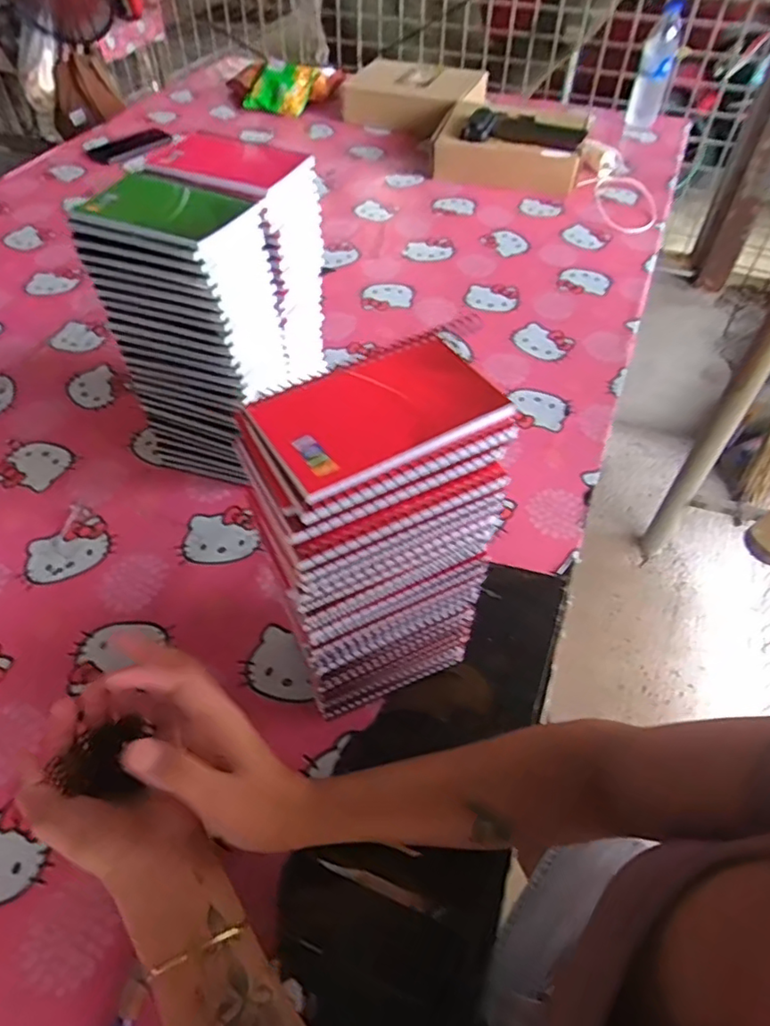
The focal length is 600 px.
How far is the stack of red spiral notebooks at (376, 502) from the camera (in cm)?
43.6
